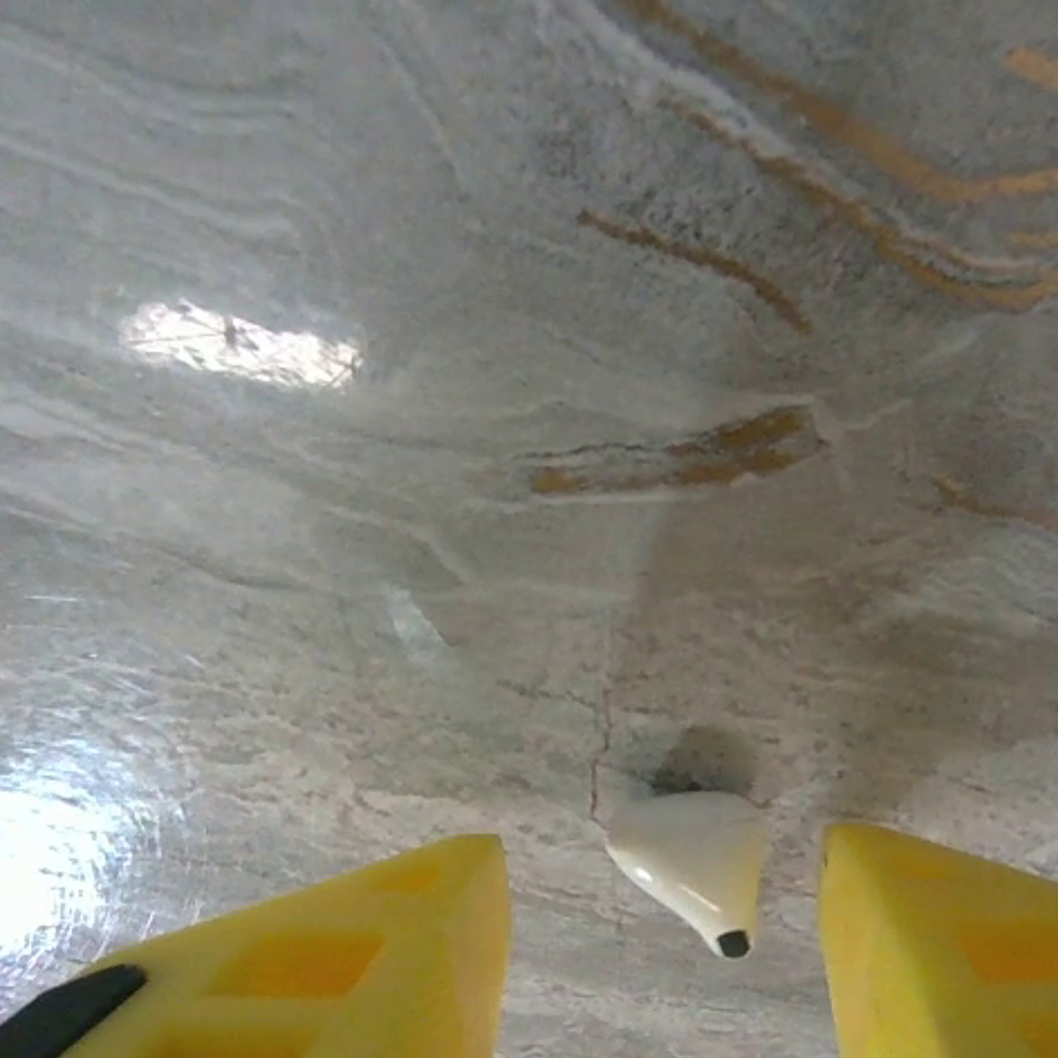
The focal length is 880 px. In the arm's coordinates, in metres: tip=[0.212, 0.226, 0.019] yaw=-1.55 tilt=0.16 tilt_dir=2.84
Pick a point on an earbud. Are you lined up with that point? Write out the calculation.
Earbud: pixel (689, 850)
Where the gripper would land: (665, 869)
Error right in the image ≈ 0.002 m
Error up in the image ≈ 0.007 m
Image right, in the arm's axes = (cos(yaw), sin(yaw)) = (cos(-1.55), sin(-1.55)) = (0.021, -1.000)
Image up, in the arm's axes = (-sin(yaw), cos(yaw)) = (1.000, 0.021)
Move = error right * image right + error up * image up = 0.002 * (0.021, -1.000) + 0.007 * (1.000, 0.021) = (0.007, -0.002) m
New position = tip + move = (0.212, 0.226) + (0.007, -0.002) = (0.219, 0.224) m
Distance to move = sqrt(0.007^2 + (-0.002)^2) = 0.007 m
Lined up (within 0.02 m)? 0.007 < 0.02, so yes
